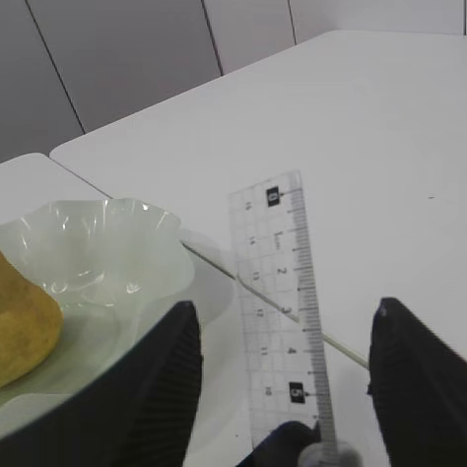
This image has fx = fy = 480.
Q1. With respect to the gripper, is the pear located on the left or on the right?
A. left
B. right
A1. A

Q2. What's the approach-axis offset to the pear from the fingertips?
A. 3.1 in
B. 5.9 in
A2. B

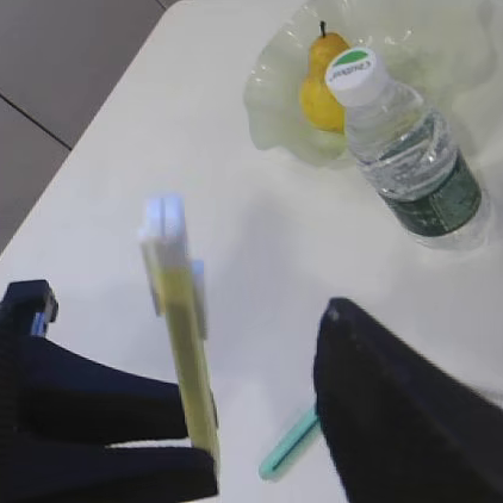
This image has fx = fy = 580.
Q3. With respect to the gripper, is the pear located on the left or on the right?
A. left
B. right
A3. B

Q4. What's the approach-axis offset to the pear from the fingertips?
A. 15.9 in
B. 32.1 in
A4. A

